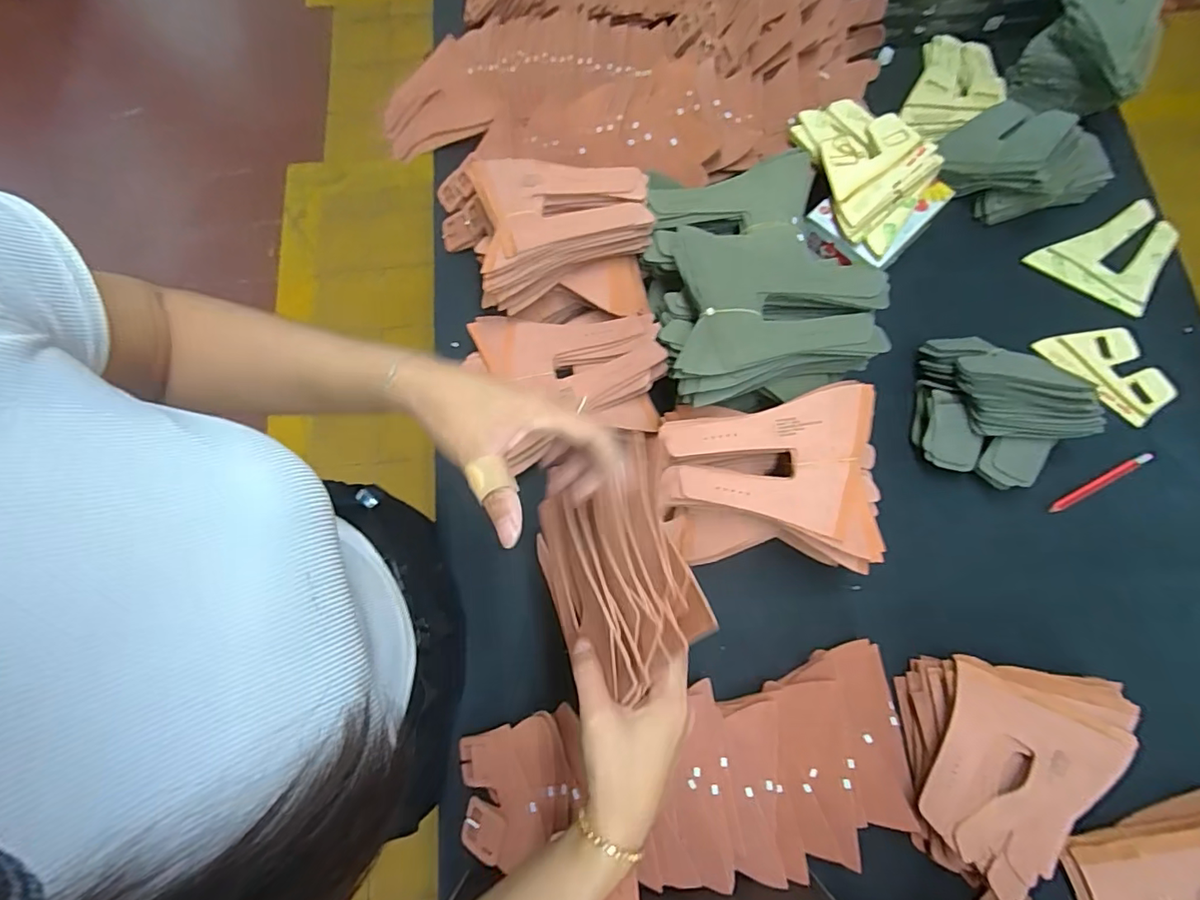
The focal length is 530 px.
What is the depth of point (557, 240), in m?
0.575
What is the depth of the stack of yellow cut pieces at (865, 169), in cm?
66.1
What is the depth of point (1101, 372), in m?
0.663
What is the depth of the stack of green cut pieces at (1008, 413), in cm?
60.7
